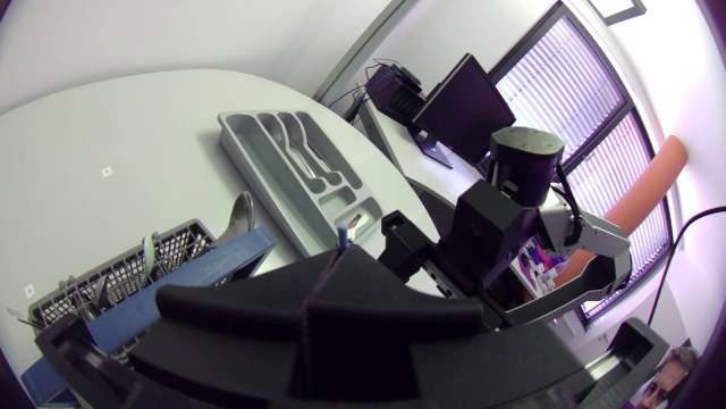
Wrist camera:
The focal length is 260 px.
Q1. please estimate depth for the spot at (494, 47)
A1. 167 cm

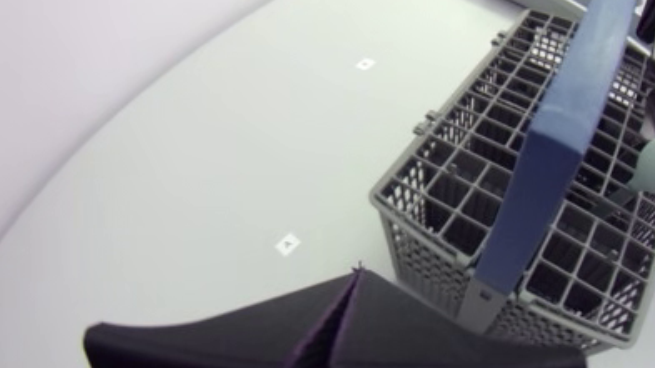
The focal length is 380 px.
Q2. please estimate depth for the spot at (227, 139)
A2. 41 cm

